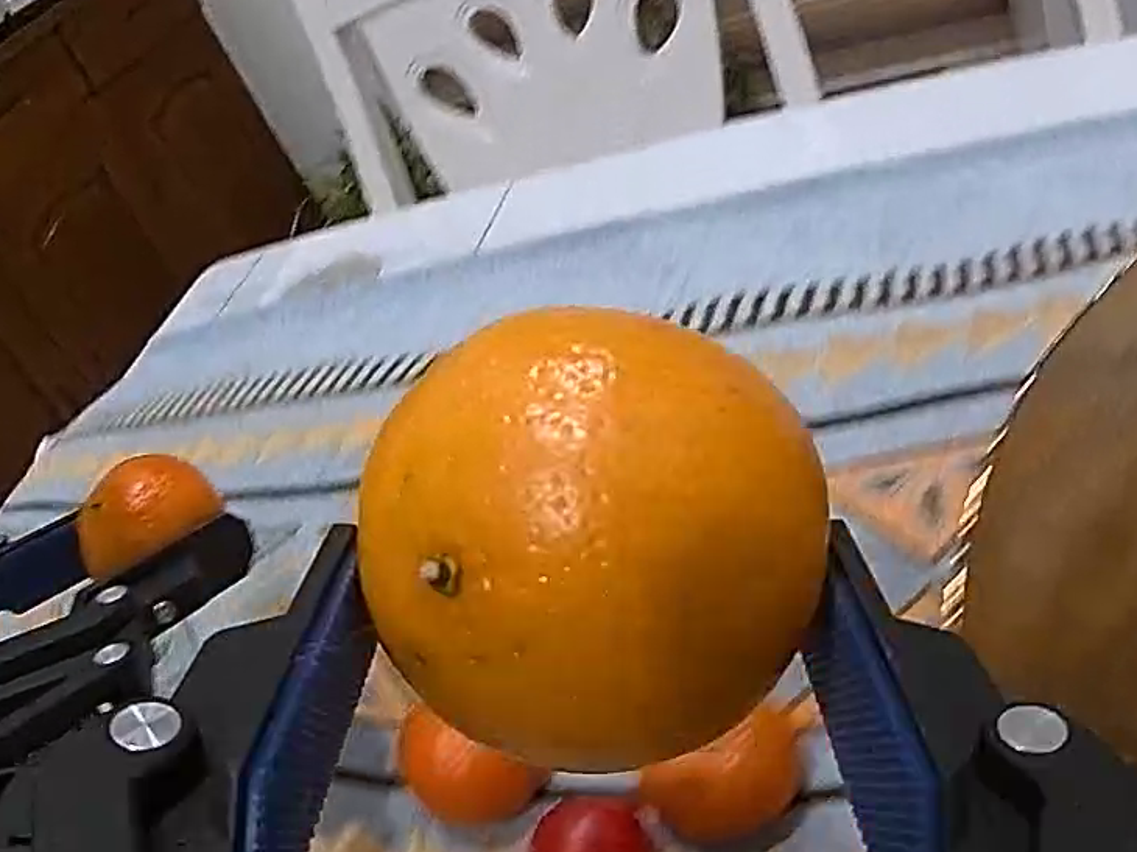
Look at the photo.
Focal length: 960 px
* **less depth (the red tomato near [589, 843] vs the big orange near [589, 505]):** the big orange
* **grip width for the big orange near [589, 505]:** 5 cm
